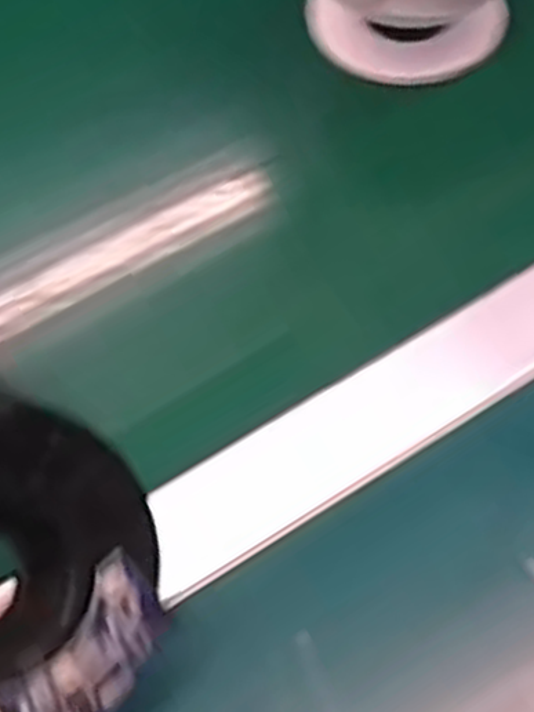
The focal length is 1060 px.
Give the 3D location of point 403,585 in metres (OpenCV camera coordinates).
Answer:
(0.048, 0.081, 0.371)

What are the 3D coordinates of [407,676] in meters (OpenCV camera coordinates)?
(0.048, 0.110, 0.358)

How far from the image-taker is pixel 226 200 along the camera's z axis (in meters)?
0.479

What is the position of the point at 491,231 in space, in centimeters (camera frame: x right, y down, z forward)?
(20.1, -11.1, 93.7)

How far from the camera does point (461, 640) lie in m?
0.362

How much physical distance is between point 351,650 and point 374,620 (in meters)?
0.013

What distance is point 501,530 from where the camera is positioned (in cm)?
38.0

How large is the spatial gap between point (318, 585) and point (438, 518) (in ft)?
0.166

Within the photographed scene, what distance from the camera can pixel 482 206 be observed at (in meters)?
0.925

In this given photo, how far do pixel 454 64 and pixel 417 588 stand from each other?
270mm

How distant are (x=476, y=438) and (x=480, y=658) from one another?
3.30 inches

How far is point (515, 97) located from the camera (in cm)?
84.8

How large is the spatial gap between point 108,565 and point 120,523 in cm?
1.6

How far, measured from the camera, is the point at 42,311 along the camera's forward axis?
45.1 cm

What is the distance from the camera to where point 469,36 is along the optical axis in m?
0.510

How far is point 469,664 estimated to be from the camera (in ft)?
1.174

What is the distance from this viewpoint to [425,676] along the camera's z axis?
358mm

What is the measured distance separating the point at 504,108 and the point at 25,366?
1.752 feet
